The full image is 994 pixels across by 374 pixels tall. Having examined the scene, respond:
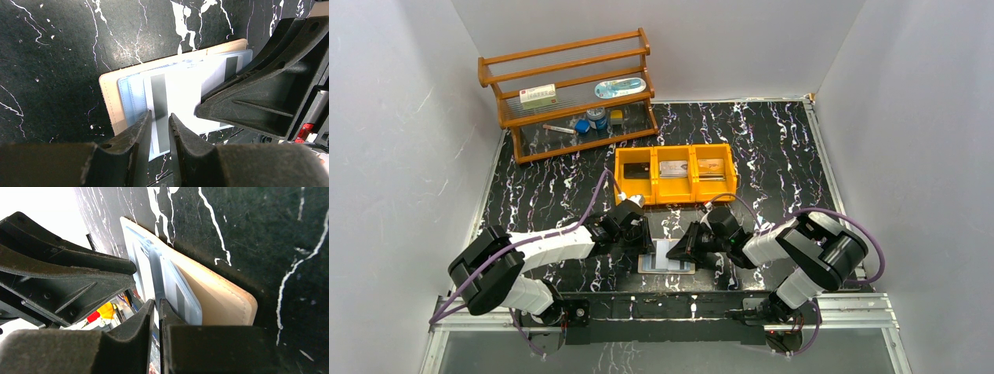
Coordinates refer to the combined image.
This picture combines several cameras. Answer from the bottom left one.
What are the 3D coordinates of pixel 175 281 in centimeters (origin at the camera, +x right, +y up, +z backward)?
(0.7, 0.1, -11.4)

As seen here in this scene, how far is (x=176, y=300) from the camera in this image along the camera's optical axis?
0.402 feet

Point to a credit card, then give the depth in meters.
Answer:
[155,274], 0.141 meters

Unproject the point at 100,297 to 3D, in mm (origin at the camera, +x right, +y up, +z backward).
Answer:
(-65, -15, -169)

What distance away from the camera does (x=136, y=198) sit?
5.12 inches

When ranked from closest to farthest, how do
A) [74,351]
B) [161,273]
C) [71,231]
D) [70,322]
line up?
[74,351] < [161,273] < [70,322] < [71,231]

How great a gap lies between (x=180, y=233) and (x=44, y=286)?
0.436ft

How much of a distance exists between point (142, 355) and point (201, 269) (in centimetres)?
5.7

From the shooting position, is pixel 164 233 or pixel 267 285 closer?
pixel 267 285

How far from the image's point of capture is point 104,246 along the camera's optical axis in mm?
409

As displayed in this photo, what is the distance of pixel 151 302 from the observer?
0.443 feet

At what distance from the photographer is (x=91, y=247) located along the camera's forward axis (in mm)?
692

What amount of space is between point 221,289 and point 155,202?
0.228ft

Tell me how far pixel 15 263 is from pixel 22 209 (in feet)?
1.81

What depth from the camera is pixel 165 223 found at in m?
0.11

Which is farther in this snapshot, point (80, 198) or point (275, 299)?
point (80, 198)

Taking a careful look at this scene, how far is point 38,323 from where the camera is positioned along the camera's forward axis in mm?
165

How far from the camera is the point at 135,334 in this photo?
7.1 cm
